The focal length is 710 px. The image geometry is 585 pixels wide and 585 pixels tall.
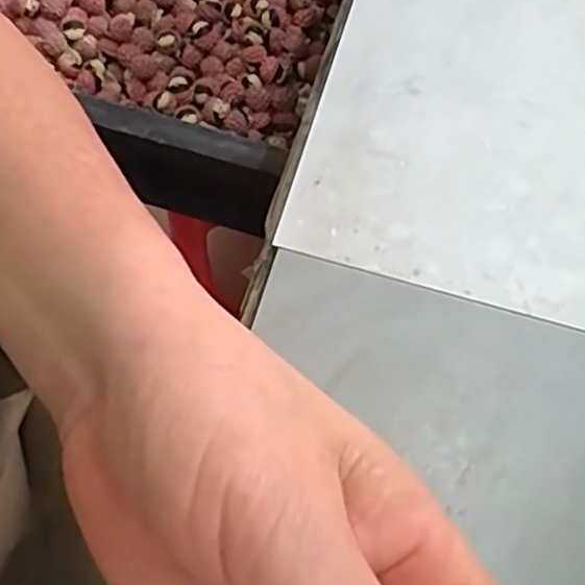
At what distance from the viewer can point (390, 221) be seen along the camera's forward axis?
228 mm

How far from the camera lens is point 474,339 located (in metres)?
0.217

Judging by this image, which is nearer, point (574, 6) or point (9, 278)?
point (9, 278)

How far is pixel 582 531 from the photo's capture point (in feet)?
0.652

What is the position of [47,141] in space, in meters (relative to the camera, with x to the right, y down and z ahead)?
(-0.080, -0.050, 0.229)

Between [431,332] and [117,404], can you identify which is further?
[431,332]

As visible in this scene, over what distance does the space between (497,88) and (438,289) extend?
0.081m

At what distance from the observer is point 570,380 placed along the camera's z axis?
21.1 centimetres

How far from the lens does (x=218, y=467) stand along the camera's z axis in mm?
141

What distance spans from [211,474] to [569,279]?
136mm

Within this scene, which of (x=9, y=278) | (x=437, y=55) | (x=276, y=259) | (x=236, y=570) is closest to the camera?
(x=236, y=570)

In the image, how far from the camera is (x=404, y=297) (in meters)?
0.221

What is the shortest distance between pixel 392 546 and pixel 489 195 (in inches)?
4.86

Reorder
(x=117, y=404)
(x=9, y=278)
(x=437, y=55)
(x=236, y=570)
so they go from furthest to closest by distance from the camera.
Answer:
(x=437, y=55) > (x=9, y=278) > (x=117, y=404) > (x=236, y=570)

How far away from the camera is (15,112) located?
0.237 meters

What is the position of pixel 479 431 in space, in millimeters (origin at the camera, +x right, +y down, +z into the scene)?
(54, 39, 206)

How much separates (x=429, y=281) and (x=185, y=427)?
0.104 meters

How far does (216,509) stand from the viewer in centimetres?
13.9

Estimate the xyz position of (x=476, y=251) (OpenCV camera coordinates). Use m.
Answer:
(0.059, -0.013, 0.224)

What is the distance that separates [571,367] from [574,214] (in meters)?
0.052

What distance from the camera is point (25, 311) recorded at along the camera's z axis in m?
0.200

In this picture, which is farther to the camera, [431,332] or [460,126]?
[460,126]

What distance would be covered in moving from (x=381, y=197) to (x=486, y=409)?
7.4 centimetres
